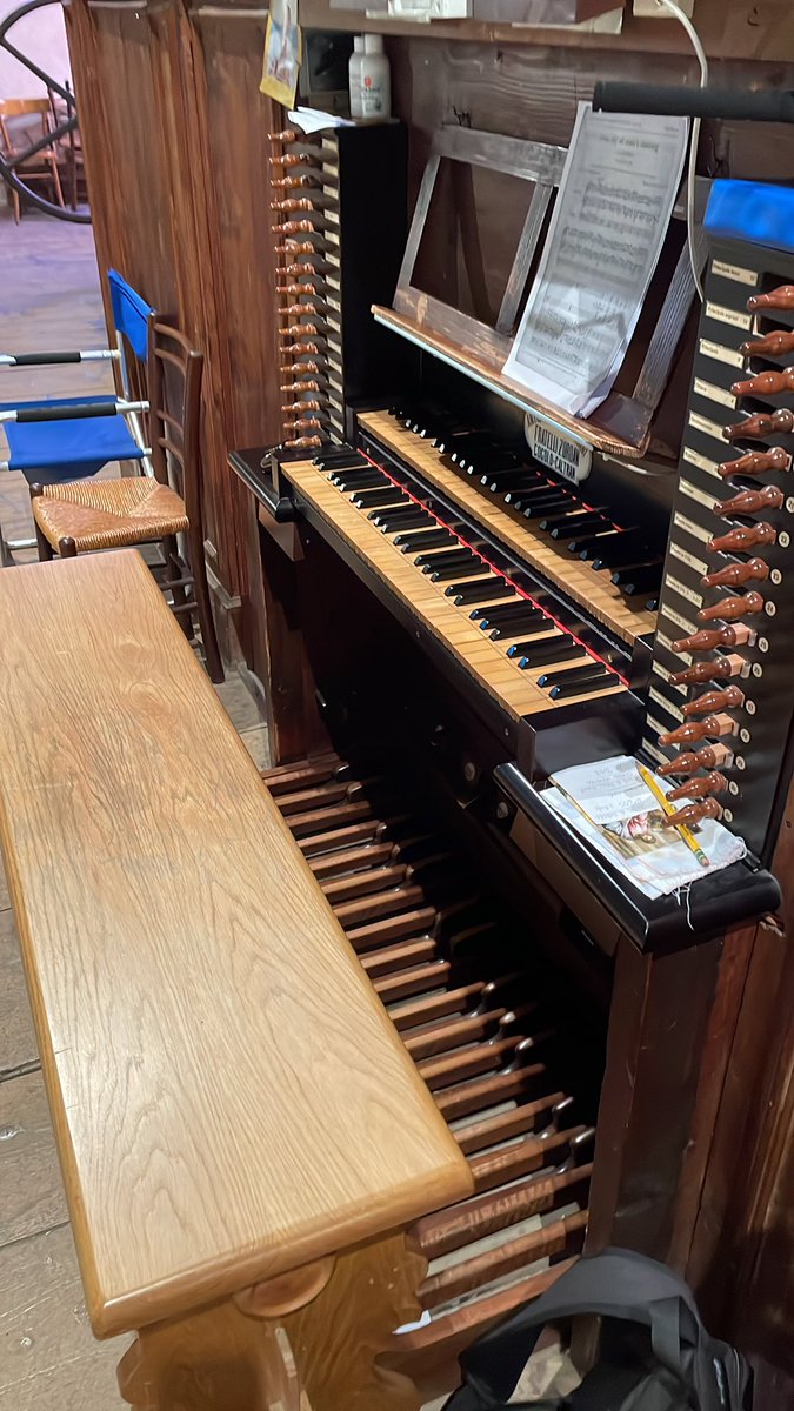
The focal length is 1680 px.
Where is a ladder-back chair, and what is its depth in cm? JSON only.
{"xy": [147, 496], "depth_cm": 335.9}
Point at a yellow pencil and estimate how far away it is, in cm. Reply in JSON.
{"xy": [669, 811], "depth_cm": 163.5}
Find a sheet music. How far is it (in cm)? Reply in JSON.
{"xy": [598, 255], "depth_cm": 181.1}
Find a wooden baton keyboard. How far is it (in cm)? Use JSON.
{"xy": [458, 1032], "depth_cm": 226.2}
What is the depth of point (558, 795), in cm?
168.4
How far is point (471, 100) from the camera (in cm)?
205.9
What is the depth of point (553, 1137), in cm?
209.8
